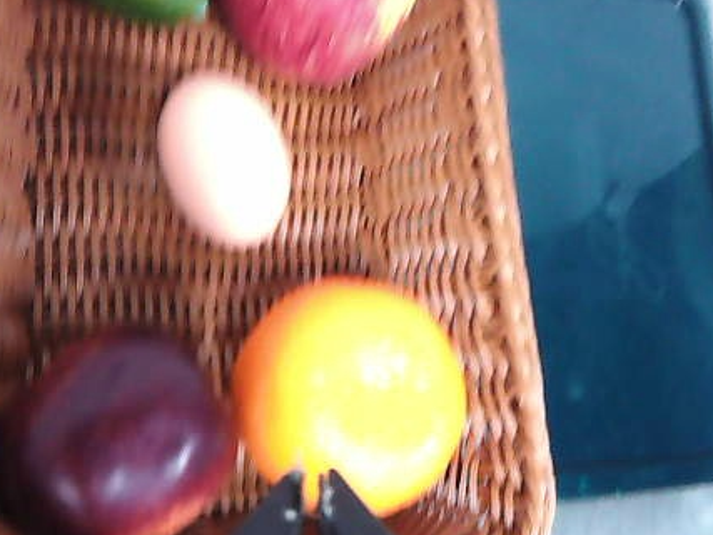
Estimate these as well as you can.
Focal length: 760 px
What's the camera's distance to the dark red plum-like fruit at column 112, row 443, in meters? Format: JSON
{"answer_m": 0.194}
The pale egg at column 224, row 159 closer than the surface at column 695, row 413? Format: JSON
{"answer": true}
Compute the depth of the surface at column 196, row 234 in camera coordinates. In meters, please. Format: JSON
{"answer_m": 0.282}
What depth does the camera see the surface at column 96, row 12 at, in meters? Format: JSON
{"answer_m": 0.281}
